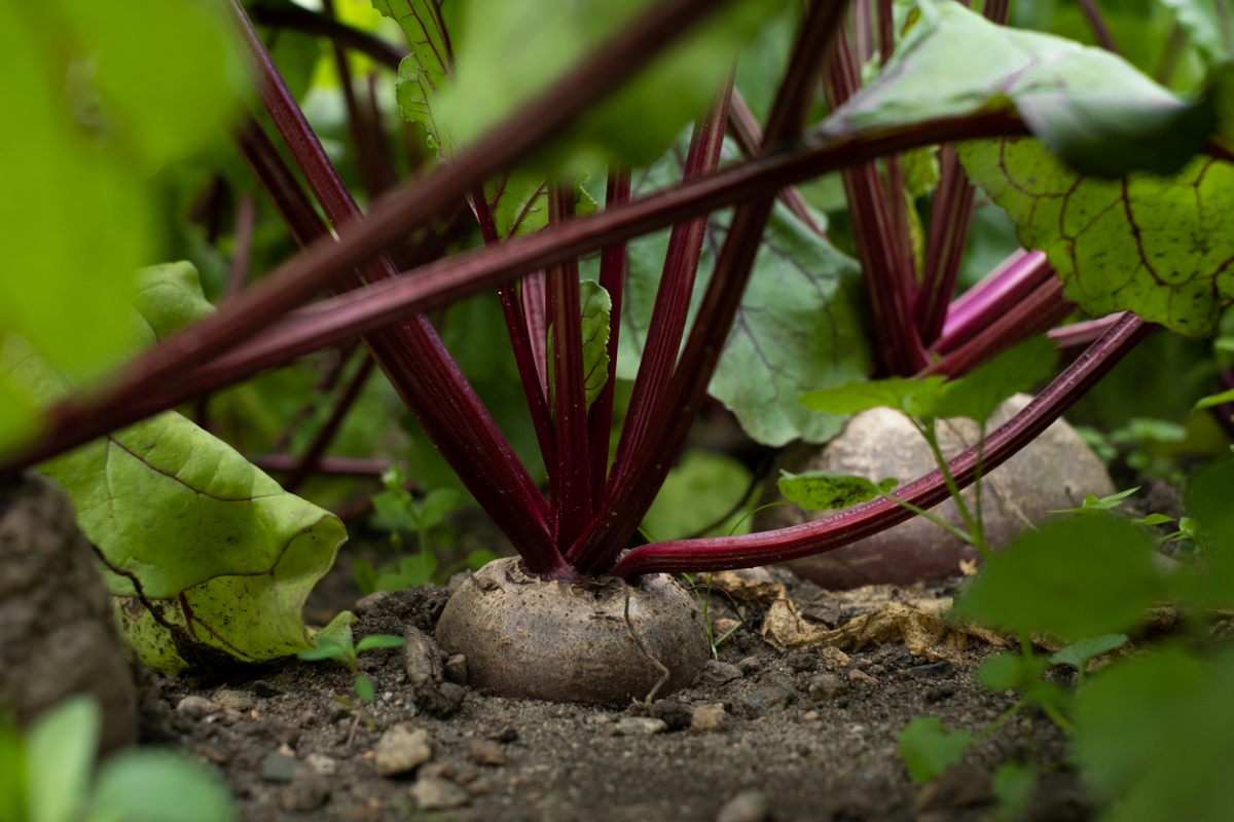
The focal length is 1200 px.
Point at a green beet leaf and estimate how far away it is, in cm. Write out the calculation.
Location: (767, 320)
Edges: (634, 193), (841, 418)
Apparent size = sqrt((841 - 634)^2 + (418 - 193)^2) = 306 px
Physical size: about 9.5 cm
Depth = focal length * physical size / apparent size = 1200 * 9.5 / 306 = 37.3 cm
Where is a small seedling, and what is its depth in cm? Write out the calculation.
Location: (418, 523)
Edges: (401, 469), (402, 589)
Apparent size = sqrt((402 - 401)^2 + (589 - 469)^2) = 120 px
Physical size: about 3.7 cm
Depth = focal length * physical size / apparent size = 1200 * 3.7 / 120 = 37.0 cm
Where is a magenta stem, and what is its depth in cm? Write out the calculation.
Location: (913, 490)
Edges: (617, 575), (1147, 332)
Apparent size = sqrt((1147 - 617)^2 + (575 - 332)^2) = 583 px
Physical size: about 12.9 cm
Depth = focal length * physical size / apparent size = 1200 * 12.9 / 583 = 26.6 cm
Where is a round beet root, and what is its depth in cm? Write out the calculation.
Location: (908, 461)
Edges: (755, 527), (1100, 463)
Apparent size = sqrt((1100 - 755)^2 + (527 - 463)^2) = 351 px
Physical size: about 10.4 cm
Depth = focal length * physical size / apparent size = 1200 * 10.4 / 351 = 35.6 cm
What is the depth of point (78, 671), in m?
0.196
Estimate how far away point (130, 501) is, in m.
0.244
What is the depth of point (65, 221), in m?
0.171
